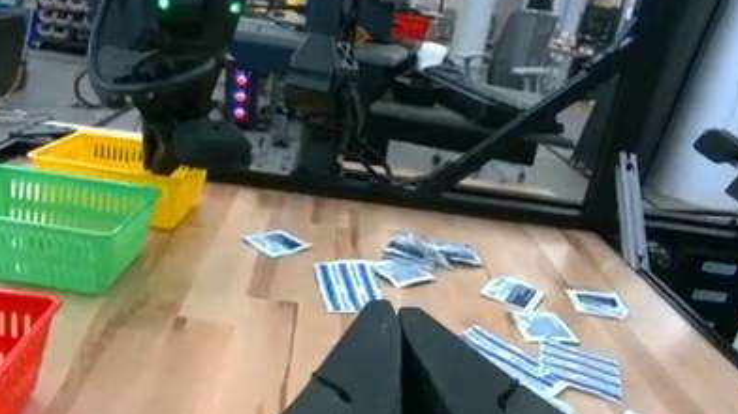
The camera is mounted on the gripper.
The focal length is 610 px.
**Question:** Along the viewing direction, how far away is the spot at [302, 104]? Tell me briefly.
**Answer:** Approximately 70.9 cm.

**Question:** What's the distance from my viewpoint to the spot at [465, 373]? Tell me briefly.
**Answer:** 7.8 cm or so.

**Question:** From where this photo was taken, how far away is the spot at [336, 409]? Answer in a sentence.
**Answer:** I'd say 6.7 cm.

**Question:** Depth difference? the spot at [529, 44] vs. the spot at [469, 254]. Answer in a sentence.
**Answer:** Depth difference is 253.7 cm.

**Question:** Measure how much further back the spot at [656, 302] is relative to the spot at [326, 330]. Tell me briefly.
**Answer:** Roughly 12.8 cm farther from the camera.

